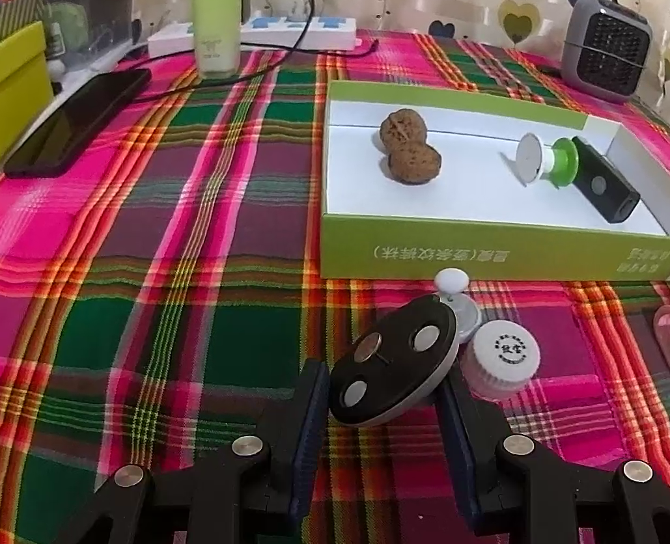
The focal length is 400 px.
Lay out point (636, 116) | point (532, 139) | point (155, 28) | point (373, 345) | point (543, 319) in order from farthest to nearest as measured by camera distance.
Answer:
point (155, 28) → point (636, 116) → point (532, 139) → point (543, 319) → point (373, 345)

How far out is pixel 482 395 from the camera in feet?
0.443

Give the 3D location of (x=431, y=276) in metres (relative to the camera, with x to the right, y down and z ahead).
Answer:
(0.042, 0.002, 0.171)

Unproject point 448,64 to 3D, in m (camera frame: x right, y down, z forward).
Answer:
(0.124, -0.237, 0.399)

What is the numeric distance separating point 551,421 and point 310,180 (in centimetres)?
17.4

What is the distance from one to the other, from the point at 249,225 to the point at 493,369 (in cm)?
13.1

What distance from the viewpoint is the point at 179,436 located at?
0.409 ft

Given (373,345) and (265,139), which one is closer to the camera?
(373,345)

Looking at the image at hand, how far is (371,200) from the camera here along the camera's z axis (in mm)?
211

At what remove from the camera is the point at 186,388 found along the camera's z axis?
138 mm

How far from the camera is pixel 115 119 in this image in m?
0.281

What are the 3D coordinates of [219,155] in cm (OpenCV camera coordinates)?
(-7.5, -7.4, 24.3)

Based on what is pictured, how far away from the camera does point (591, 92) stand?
0.392 meters

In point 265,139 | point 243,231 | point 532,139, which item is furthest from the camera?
point 265,139

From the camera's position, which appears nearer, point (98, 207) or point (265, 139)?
point (98, 207)

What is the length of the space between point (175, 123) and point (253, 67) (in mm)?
135

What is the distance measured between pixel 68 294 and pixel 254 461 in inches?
5.80

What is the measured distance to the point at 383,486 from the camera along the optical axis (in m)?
0.116

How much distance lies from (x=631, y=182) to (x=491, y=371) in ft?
0.770

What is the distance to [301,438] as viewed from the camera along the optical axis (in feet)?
0.264

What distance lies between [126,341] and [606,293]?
0.227m

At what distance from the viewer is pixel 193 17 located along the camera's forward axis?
0.294m
